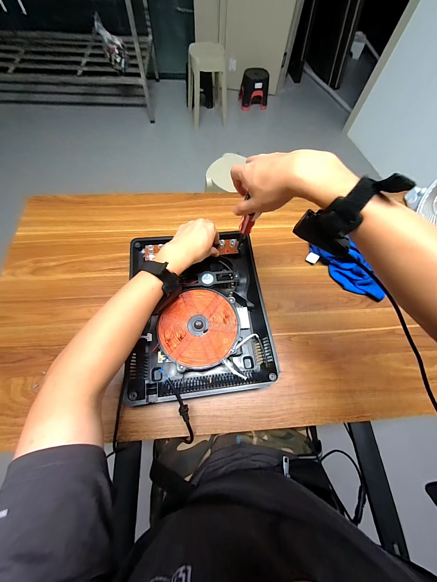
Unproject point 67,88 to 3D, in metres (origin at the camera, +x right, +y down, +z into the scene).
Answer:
(-1.247, -1.679, 1.839)

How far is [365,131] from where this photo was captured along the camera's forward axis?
1863 millimetres

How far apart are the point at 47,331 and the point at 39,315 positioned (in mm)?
39

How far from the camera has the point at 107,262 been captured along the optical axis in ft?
1.76

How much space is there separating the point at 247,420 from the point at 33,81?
2.85 metres

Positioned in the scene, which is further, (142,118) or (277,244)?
(142,118)

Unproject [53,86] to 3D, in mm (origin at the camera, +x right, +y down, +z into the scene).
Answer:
(-1356, -1690, 1830)

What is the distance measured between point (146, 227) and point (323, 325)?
50.3 centimetres

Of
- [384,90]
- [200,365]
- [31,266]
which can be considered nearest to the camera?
[200,365]

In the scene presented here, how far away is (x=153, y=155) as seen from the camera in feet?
6.96

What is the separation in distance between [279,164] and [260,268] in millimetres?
308

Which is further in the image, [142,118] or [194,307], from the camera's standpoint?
[142,118]

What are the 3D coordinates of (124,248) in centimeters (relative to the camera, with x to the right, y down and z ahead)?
(-23.8, -10.8, 56.3)

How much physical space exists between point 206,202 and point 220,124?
1.97 metres

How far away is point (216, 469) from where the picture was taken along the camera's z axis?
0.47 metres

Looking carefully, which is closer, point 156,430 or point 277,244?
point 156,430

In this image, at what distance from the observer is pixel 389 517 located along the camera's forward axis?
0.44 metres

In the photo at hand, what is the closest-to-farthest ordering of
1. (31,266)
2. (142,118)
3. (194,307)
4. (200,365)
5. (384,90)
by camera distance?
1. (200,365)
2. (194,307)
3. (31,266)
4. (384,90)
5. (142,118)

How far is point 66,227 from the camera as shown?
22.20 inches

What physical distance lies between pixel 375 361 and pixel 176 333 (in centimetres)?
42.1

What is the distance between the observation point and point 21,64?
170.6 cm

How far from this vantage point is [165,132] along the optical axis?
2.05 metres

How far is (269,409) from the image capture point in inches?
16.76
